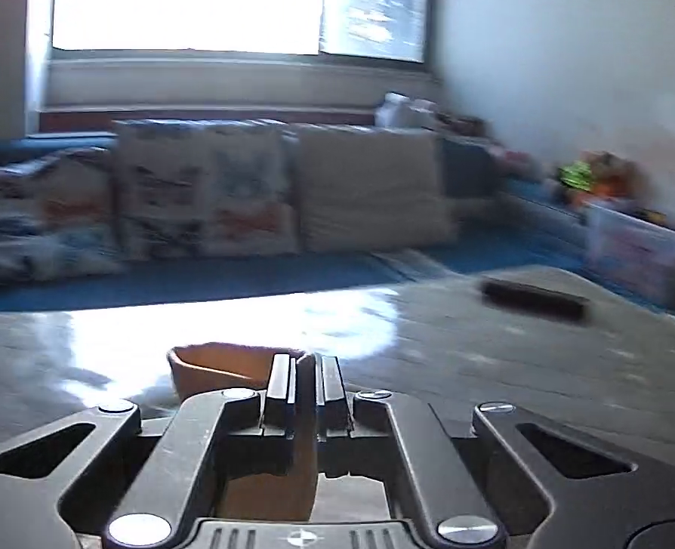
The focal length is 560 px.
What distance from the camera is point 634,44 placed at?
1.816 meters

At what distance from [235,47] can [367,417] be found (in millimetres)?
2924

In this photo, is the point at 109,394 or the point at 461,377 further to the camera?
the point at 461,377

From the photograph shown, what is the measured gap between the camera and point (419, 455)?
3.45 inches

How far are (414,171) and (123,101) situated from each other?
1407 mm

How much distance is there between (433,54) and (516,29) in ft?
2.413

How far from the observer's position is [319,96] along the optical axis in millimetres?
2843

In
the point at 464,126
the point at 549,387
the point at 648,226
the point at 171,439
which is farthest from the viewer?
the point at 464,126

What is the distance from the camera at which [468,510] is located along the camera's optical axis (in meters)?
0.071

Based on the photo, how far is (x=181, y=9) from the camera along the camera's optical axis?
254.4cm

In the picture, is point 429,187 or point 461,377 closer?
point 461,377

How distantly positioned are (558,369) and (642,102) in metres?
1.712

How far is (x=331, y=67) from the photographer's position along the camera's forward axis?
2831 millimetres

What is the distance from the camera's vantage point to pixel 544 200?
85.23 inches

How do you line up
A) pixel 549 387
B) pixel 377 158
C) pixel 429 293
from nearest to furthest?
1. pixel 549 387
2. pixel 429 293
3. pixel 377 158

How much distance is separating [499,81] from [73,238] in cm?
208.2

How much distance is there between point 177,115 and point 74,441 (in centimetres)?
242.8

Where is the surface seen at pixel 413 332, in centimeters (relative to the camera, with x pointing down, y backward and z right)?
(7.0, -66.7, 9.1)

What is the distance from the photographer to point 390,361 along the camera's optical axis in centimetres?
60.0

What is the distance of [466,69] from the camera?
2.831 meters

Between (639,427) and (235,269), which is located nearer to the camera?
(639,427)

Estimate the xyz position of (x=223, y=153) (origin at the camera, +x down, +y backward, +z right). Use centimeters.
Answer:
(-41.2, -186.8, -39.1)

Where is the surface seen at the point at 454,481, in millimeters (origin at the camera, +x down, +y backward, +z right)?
(31, -79, 18)
